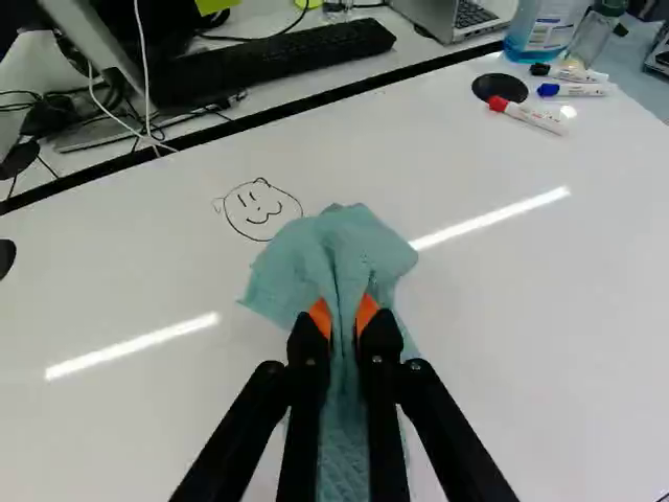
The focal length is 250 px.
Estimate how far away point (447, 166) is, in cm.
35.0
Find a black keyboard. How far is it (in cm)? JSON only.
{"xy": [193, 81], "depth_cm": 41.6}
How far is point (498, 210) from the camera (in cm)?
31.4
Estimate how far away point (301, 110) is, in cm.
44.0
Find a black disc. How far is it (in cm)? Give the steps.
Pixel: (491, 84)
Endpoints: (471, 87), (527, 87)
Size in pixels = 527 − 471 = 56 px
Actual size ≈ 9.1 cm
Depth = focal length × actual size / size in pixels = 250 × 9.1 / 56 = 40.6 cm
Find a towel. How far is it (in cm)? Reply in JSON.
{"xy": [338, 255], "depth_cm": 16.7}
